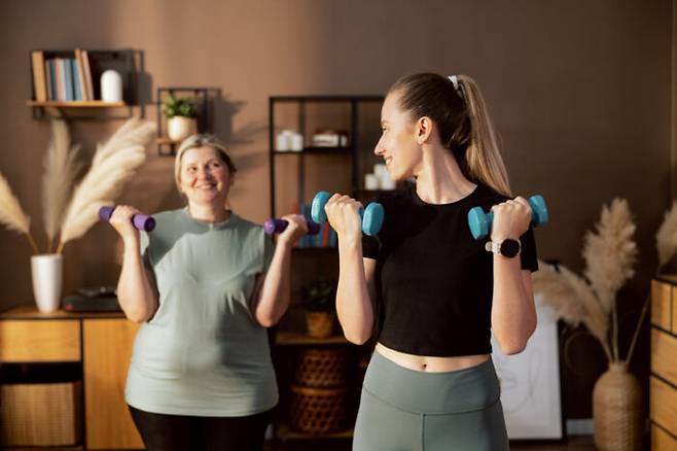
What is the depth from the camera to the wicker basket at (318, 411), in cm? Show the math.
Opposite edges: (289, 410), (345, 410)
True span parallel to the image plane ~ 27.2 cm
Apparent span = 345 - 289 = 56 px
Focal length ~ 770 px
Distance = focal length * true span / apparent span = 770 * 27.2 / 56 = 374.0 cm
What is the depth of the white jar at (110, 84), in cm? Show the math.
Opposite edges: (111, 69), (111, 103)
True span parallel to the image plane ~ 17.0 cm
Apparent span = 103 - 69 = 34 px
Distance = focal length * true span / apparent span = 770 * 17.0 / 34 = 385.0 cm
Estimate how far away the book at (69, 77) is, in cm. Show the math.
Opposite edges: (66, 58), (70, 101)
True span parallel to the image plane ~ 21.8 cm
Apparent span = sqrt((70 - 66)**2 + (101 - 58)**2) = 43 px
Distance = focal length * true span / apparent span = 770 * 21.8 / 43 = 390.4 cm
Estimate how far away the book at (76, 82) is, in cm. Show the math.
Opposite edges: (75, 58), (78, 101)
True span parallel to the image plane ~ 21.5 cm
Apparent span = sqrt((78 - 75)**2 + (101 - 58)**2) = 43 px
Distance = focal length * true span / apparent span = 770 * 21.5 / 43 = 385.0 cm
